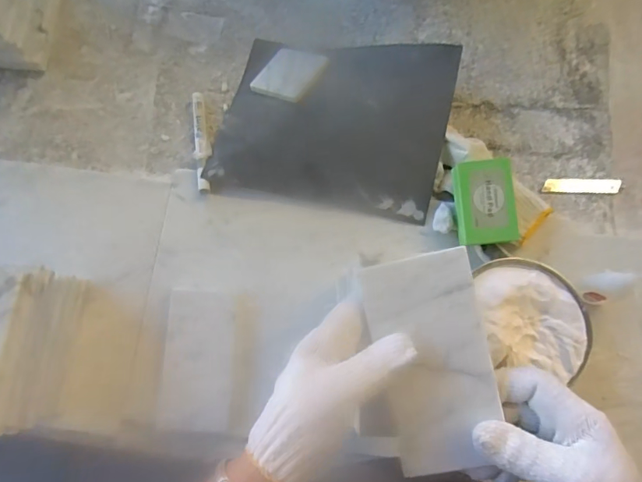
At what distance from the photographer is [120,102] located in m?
0.607

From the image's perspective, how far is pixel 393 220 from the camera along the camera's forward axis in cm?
54.0

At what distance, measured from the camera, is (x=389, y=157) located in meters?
0.547

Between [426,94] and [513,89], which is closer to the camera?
[426,94]

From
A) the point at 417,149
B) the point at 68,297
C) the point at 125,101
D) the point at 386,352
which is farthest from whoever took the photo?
the point at 125,101

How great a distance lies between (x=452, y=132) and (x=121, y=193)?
0.412 m

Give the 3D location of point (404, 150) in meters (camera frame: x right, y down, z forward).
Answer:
(0.100, -0.108, 0.549)

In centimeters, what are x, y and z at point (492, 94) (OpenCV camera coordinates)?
(22.7, -19.2, 61.2)

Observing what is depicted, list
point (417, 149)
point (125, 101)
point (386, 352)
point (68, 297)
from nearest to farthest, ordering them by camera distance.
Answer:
1. point (386, 352)
2. point (68, 297)
3. point (417, 149)
4. point (125, 101)

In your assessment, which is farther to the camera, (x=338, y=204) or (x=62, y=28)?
(x=62, y=28)

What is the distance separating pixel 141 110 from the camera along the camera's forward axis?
603mm

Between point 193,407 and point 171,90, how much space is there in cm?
40.5

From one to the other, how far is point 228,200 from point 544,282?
37.4 centimetres

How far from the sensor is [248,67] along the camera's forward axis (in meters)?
0.624

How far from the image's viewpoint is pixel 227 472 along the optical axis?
0.288 m

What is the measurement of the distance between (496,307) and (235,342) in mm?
293

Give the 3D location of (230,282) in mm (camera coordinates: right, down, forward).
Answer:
(-107, 50, 528)

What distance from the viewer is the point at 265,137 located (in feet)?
1.825

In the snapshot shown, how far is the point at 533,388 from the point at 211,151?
1.431ft

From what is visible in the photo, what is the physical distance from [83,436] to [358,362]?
1.273 feet

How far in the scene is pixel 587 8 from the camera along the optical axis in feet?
2.124

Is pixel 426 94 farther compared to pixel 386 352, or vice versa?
pixel 426 94

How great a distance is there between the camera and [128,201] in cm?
56.1
